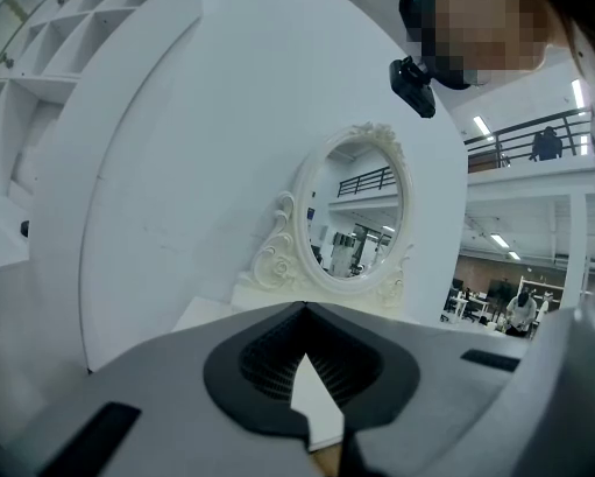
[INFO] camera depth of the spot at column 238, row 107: 508 mm.
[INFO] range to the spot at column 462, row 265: 4955 mm.
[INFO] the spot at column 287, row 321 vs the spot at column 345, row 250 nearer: The spot at column 287, row 321.
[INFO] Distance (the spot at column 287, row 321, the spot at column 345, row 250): 600 mm.
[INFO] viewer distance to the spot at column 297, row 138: 573 mm.
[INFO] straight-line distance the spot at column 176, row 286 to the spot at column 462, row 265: 7817 mm.
